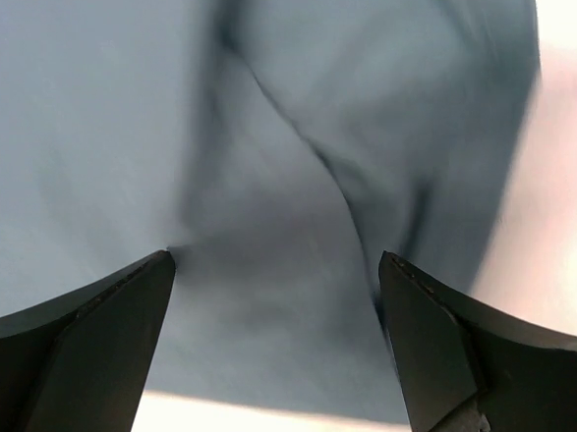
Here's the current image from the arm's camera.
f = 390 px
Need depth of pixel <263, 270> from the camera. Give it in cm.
19.3
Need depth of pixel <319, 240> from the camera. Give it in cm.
18.2
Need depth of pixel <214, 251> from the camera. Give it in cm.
19.3
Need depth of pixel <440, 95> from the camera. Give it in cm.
15.0
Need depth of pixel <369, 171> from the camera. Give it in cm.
16.6
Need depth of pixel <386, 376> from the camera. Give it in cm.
20.7
